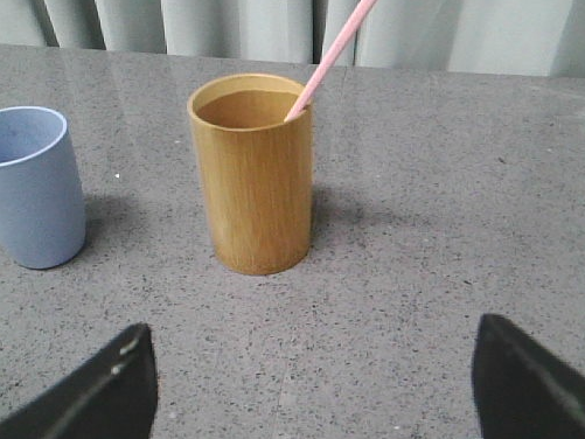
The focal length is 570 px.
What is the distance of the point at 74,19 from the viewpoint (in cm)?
75.0

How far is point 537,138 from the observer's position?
0.579 meters

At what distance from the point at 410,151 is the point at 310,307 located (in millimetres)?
228

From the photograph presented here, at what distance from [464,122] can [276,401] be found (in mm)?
381

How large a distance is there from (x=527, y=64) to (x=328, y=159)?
30.6 centimetres

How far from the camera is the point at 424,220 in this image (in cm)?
48.4

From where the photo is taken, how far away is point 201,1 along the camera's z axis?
71.1 cm

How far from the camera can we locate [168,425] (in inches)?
13.62

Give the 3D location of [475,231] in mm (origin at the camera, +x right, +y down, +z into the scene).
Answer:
(151, 10, 471)

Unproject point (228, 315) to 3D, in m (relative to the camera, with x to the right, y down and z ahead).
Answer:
(-0.045, 0.068, 0.408)

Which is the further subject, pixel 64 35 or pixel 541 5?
pixel 64 35

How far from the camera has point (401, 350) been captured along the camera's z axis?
1.253 feet

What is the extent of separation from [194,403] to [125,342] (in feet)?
0.886

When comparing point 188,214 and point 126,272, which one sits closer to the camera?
point 126,272

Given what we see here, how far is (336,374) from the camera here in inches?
14.55

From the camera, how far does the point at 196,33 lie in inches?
28.82

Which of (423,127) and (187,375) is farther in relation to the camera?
(423,127)

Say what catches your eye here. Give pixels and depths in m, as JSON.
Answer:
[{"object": "chopstick", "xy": [334, 49], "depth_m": 0.334}]
